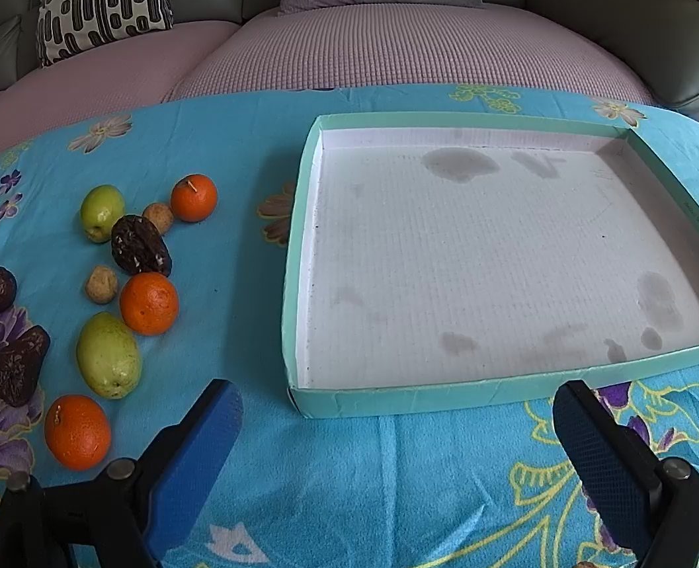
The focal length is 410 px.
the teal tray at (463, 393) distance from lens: 15.9 cm.
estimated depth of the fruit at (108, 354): 17.9 cm.
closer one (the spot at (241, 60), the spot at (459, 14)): The spot at (241, 60).
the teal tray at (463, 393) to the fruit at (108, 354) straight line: 17.2 cm.
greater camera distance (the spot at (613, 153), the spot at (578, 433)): The spot at (613, 153).
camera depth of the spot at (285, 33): 54.8 cm.
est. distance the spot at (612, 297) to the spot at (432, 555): 18.0 cm.
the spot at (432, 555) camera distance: 13.6 cm.
